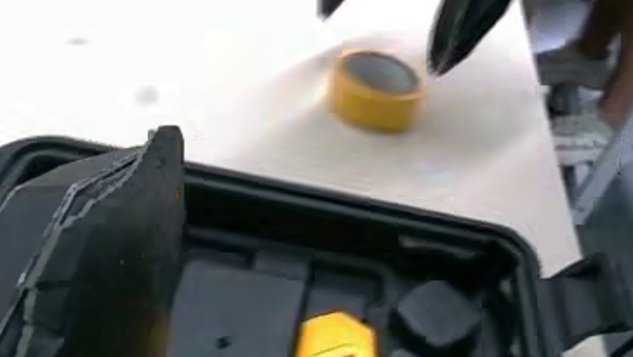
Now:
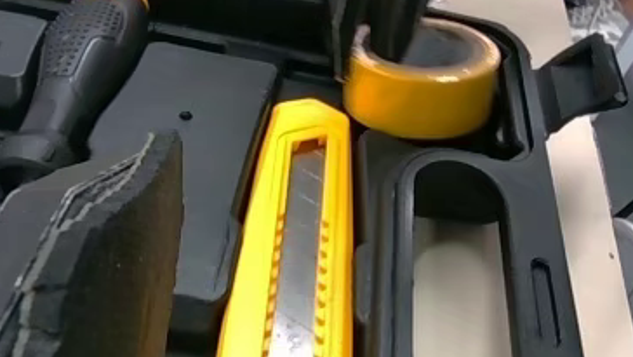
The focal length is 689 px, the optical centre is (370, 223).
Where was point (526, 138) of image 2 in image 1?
[539, 354]
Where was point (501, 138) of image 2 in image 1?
[516, 352]
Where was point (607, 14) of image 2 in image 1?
[591, 124]
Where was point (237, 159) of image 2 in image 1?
out of view
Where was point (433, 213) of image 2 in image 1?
out of view
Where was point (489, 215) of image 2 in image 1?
out of view
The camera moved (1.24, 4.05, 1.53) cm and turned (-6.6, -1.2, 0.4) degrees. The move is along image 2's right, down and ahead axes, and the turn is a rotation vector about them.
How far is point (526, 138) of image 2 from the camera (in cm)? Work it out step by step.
Match in image 1: (539, 354)
Lens distortion: small
With the camera's turn undone = (539, 354) rotated by (6.6, 1.2, -0.4) degrees = (552, 272)
Parallax in y = 272 - 138 = 134 px
Pixels from centre = 272 - 223 = 49 px
Depth = (focal length × move down - pixels from centre × move ahead) / parallax = (689 × 4.05 - 49 × 1.53) / 134 = (2790.45 - 74.97) / 134 = 2715.48 / 134 = 20.3 cm
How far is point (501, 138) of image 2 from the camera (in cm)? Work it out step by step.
Match in image 1: (516, 352)
Lens distortion: small
With the camera's turn undone = (516, 352) rotated by (6.6, 1.2, -0.4) degrees = (530, 271)
Parallax in y = 271 - 138 = 133 px
Pixels from centre = 271 - 223 = 48 px
Depth = (focal length × move down - pixels from centre × move ahead) / parallax = (689 × 4.05 - 48 × 1.53) / 133 = (2790.45 - 73.44) / 133 = 2717.01 / 133 = 20.4 cm
